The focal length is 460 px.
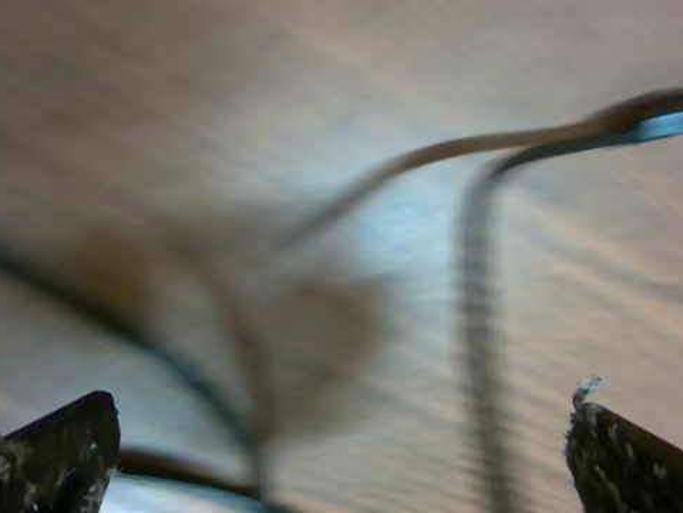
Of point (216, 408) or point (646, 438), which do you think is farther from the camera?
point (216, 408)

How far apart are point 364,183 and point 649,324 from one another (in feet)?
0.399

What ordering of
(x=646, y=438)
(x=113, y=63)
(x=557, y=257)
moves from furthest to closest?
(x=557, y=257) > (x=113, y=63) > (x=646, y=438)

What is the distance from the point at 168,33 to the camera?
0.354 ft

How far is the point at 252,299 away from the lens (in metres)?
0.125

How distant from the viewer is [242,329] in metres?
0.126

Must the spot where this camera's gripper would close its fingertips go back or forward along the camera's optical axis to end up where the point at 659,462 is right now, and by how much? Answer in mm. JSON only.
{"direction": "back", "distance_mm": 27}

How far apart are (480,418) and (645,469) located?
0.281ft

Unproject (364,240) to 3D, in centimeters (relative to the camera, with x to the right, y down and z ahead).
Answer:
(0.7, -0.5, 13.0)

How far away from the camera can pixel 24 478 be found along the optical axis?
6.9 centimetres

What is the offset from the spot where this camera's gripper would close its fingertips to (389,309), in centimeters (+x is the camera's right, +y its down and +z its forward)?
(1.3, -1.8, 4.1)

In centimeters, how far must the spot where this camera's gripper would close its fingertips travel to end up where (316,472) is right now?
5.7

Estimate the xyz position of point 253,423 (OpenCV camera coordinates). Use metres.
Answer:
(-0.025, 0.048, 0.132)

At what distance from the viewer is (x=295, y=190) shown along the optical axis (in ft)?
0.403

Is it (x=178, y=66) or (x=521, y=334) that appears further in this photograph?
(x=521, y=334)

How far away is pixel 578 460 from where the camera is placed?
0.296 feet

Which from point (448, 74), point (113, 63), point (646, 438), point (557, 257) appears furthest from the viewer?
point (557, 257)

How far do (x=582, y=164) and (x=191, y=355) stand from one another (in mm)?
131

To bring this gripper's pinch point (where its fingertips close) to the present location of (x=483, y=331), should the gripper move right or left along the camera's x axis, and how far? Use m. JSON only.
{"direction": "right", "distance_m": 0.044}

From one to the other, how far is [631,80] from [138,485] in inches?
7.48

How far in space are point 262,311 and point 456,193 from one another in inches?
2.56

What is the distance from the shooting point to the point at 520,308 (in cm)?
14.9

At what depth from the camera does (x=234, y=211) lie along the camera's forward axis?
0.120 meters

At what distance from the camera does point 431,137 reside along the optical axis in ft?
0.425

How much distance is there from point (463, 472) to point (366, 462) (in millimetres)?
36

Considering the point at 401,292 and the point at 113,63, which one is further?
the point at 401,292

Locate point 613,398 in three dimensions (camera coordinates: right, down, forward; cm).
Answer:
(10.1, 5.2, 16.8)
